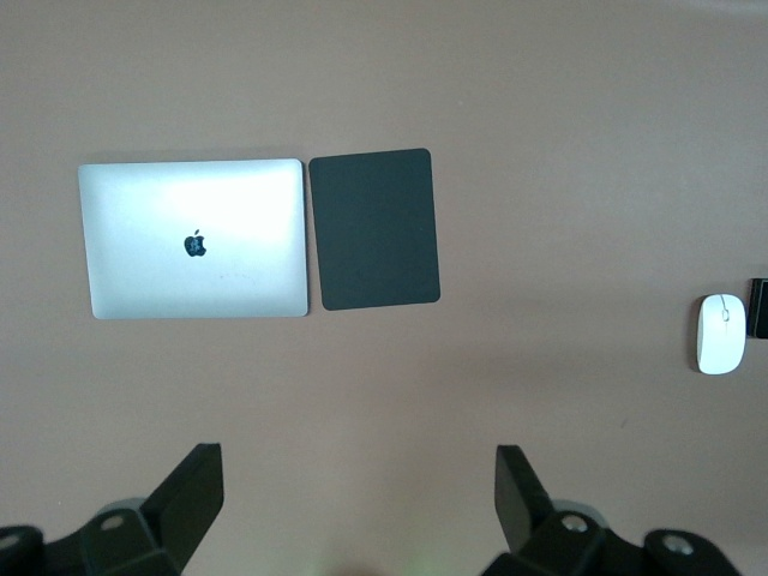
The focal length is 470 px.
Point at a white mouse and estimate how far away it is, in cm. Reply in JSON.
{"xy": [721, 317], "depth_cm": 62.6}
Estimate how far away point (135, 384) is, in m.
0.663
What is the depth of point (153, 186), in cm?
62.3
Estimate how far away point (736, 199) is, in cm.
62.8
